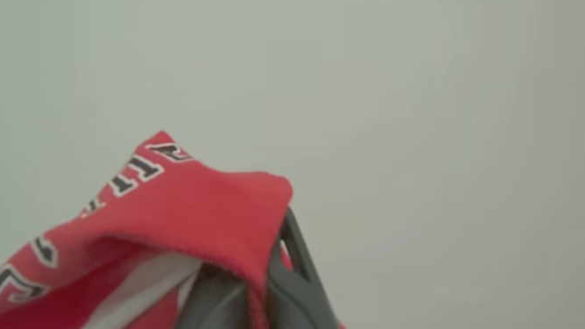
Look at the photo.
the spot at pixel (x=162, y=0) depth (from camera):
40.5 centimetres
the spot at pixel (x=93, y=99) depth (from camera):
39.2 centimetres
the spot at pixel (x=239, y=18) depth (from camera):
42.4 centimetres
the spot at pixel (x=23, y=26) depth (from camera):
37.0 centimetres
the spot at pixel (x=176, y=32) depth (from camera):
41.2 centimetres
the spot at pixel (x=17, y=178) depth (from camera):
37.6 centimetres
